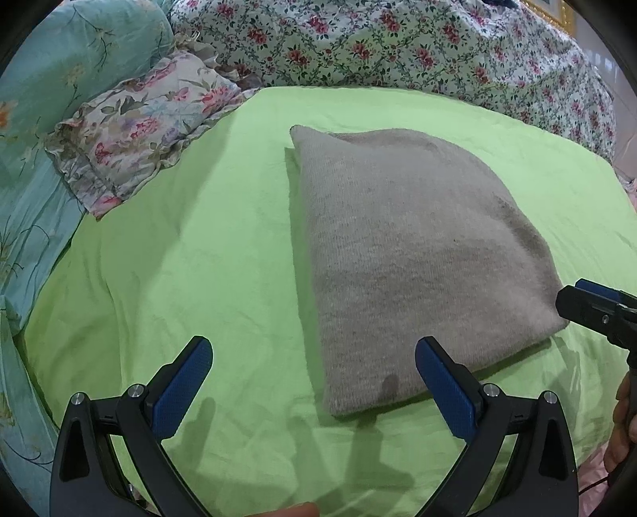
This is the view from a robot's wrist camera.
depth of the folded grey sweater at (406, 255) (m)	0.157
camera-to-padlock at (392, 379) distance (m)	Not found.
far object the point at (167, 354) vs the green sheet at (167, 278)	green sheet at (167, 278)
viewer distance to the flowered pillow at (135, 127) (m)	0.299
